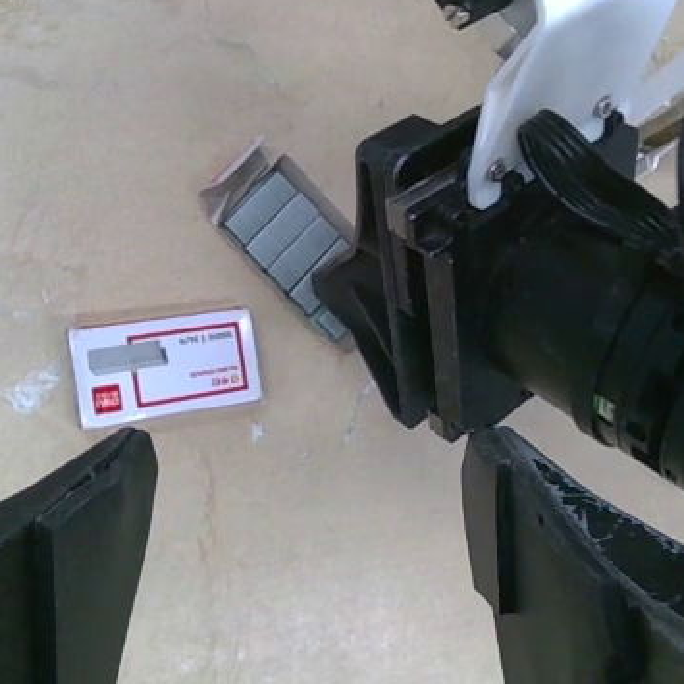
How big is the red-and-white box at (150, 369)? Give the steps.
Physical size ≈ 6.7 cm
Opposite edges: (78, 379), (257, 356)
Size in pixels = sqrt((257 - 78)^2 + (379 - 356)^2) = 180 px
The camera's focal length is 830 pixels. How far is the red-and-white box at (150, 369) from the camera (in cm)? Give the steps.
Depth = focal length * physical size / size in pixels = 830 * 6.7 / 180 = 30.9 cm
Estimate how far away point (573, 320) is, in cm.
20.0
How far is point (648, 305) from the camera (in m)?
0.190
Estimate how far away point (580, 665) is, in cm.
8.4
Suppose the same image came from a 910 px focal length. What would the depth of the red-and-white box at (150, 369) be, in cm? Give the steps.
Depth = focal length * physical size / size in pixels = 910 * 6.7 / 180 = 33.9 cm
